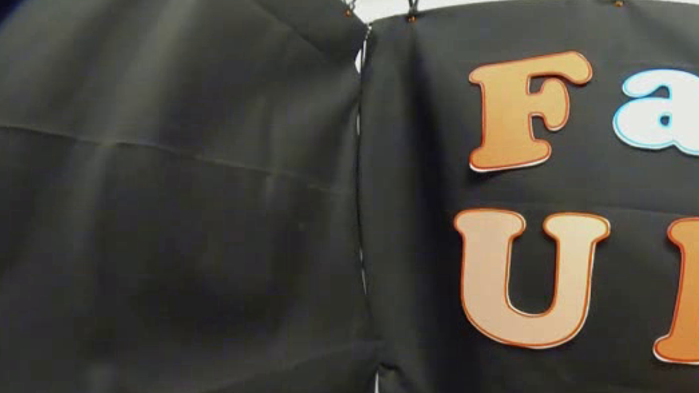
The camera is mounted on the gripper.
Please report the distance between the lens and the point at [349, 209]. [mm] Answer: 1021
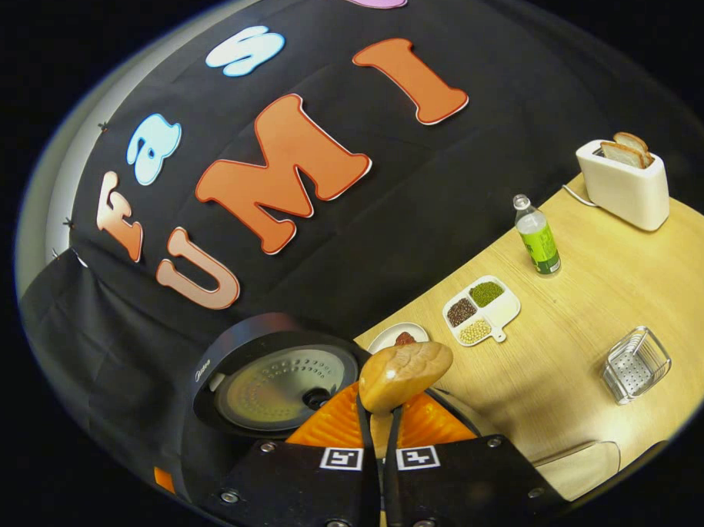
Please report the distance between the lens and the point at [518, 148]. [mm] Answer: 493
